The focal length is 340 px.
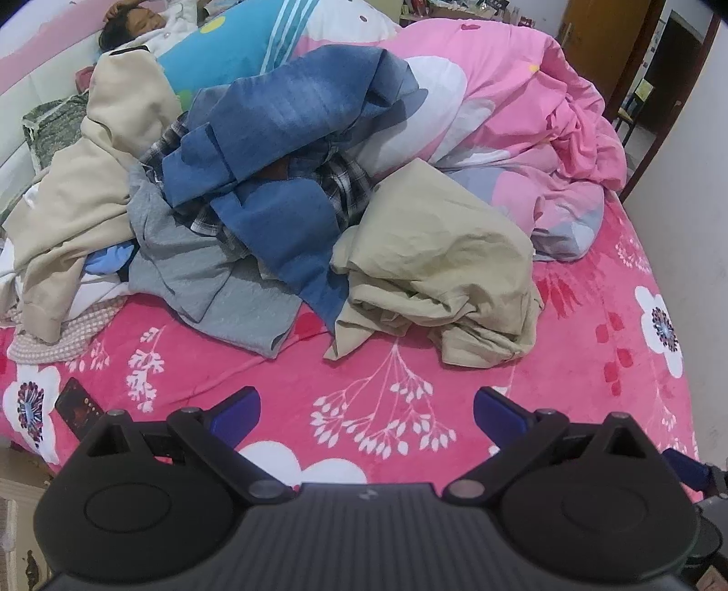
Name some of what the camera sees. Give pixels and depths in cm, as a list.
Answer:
- grey garment [199, 277]: 50.1 cm
- pink duvet [523, 113]: 57.8 cm
- blue denim garment [291, 132]: 42.8 cm

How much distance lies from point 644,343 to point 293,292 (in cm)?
76.6

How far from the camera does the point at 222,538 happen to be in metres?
0.043

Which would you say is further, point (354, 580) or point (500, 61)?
point (500, 61)

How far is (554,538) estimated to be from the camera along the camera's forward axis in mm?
41

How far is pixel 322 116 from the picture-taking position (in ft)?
1.388

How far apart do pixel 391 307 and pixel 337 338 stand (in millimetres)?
96

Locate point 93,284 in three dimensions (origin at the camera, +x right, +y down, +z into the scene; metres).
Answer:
(-0.460, -0.044, 0.425)

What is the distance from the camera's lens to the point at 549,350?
555mm

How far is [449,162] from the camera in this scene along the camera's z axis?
23.86 inches

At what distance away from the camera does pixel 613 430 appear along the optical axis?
0.071 meters

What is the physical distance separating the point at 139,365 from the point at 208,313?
155 mm

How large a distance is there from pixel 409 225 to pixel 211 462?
1.555 feet

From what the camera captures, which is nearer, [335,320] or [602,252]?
[335,320]

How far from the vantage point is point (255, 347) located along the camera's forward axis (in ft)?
1.611

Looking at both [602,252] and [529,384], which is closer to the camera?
[529,384]

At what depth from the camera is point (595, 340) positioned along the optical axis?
0.576 metres

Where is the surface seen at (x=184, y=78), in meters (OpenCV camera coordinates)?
(-0.375, -0.471, 0.487)
